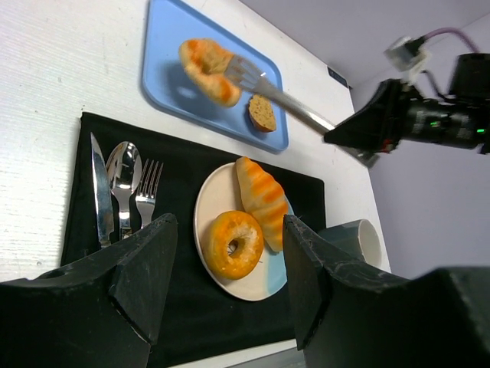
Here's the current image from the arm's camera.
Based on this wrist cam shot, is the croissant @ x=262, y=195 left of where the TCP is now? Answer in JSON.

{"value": false}

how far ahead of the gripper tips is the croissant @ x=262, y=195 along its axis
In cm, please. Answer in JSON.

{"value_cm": 18.0}

